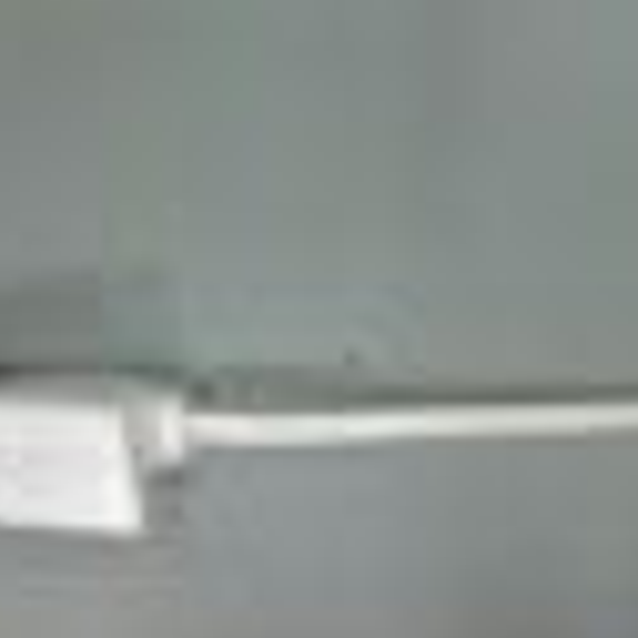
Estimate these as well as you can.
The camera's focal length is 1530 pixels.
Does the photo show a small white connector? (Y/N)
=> Y
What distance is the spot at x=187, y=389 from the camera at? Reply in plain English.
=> About 13.7 inches.
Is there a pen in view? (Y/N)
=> N
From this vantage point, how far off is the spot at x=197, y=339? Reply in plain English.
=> The depth is 13.5 inches.
